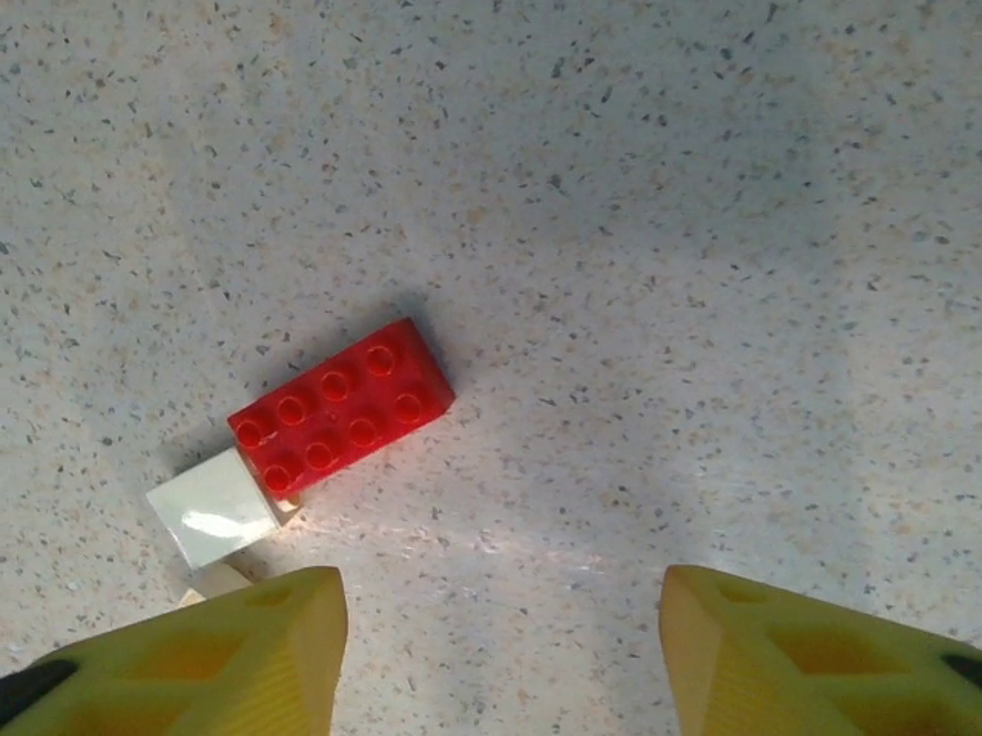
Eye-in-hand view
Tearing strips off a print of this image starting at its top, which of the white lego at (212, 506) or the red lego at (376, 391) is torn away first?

The red lego.

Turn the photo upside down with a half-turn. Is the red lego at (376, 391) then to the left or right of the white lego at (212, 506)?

Left.

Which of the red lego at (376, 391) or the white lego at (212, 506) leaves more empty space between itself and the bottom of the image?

The red lego.

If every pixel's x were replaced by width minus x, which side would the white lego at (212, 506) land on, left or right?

Right.

